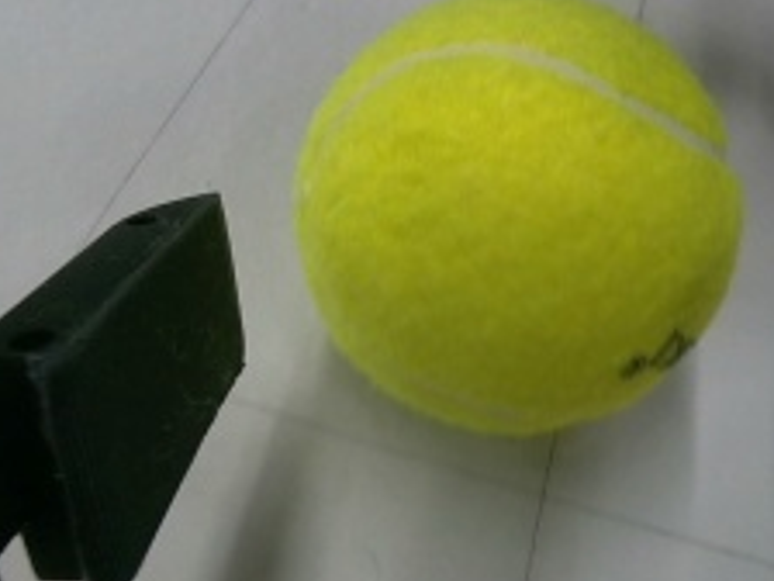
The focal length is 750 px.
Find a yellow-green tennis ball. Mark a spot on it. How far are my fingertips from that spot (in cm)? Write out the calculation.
Where the fingertips would meet: at (533, 268), depth ≈ 10.8 cm
Yellow-green tennis ball: at (523, 205), depth ≈ 8.7 cm
Forward = object depth - fingertip depth = 8.7 - 10.8 = -2.1 cm
Right of the fingertips ≈ -0.2 cm
Down from the fingertips ≈ -0.6 cm
Straight-line distance = √(forward² + right² + down²) = √((-2.1)² + (-0.2)² + (-0.6)²) = 2.2 cm
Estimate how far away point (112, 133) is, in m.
0.151
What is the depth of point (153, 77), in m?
0.161
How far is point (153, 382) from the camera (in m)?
0.070
